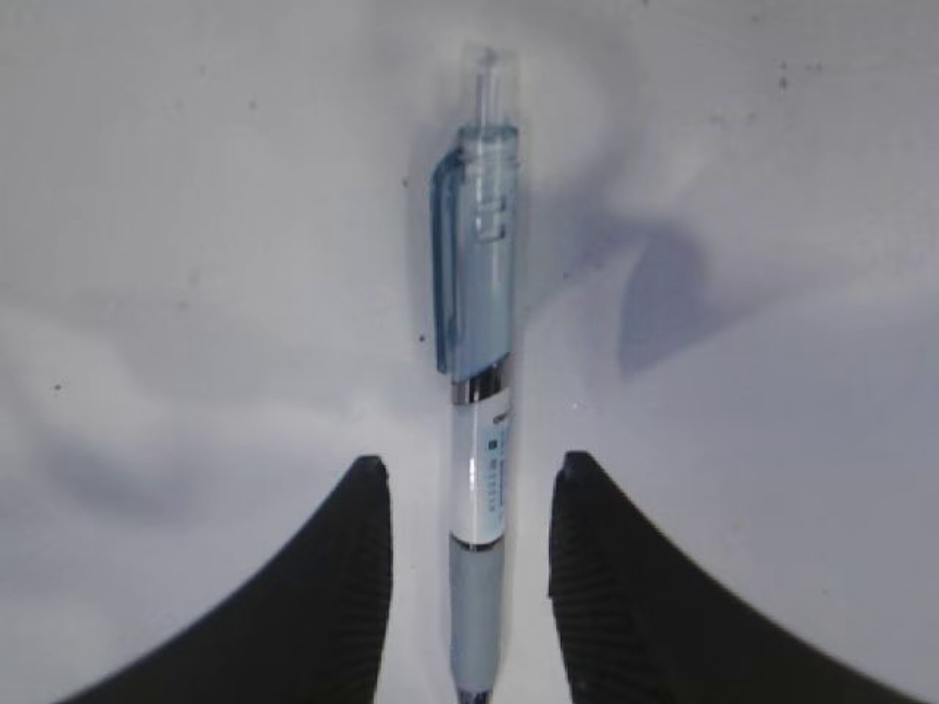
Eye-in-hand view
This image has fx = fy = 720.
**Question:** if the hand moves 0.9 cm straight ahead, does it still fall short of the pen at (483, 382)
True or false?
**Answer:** True.

